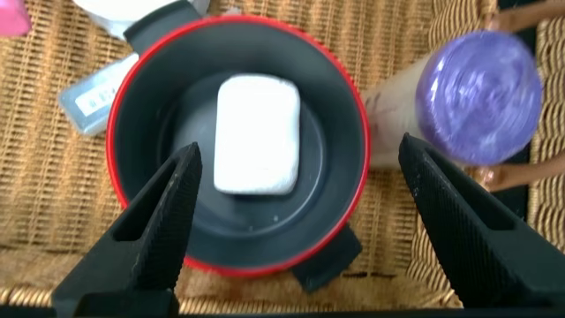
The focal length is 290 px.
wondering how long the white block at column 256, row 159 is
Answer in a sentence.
The object referred to as the white block at column 256, row 159 is roughly 0.075 m long.

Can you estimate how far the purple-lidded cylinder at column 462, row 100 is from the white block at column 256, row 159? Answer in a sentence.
The direct distance between the white block at column 256, row 159 and the purple-lidded cylinder at column 462, row 100 works out to 0.112 m.

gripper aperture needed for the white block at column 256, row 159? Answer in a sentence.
To fit around the white block at column 256, row 159, the fingers should spread 0.052 m.

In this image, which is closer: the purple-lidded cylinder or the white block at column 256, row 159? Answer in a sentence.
In this photo, of the purple-lidded cylinder and the white block at column 256, row 159, the one closer to the camera is the purple-lidded cylinder.

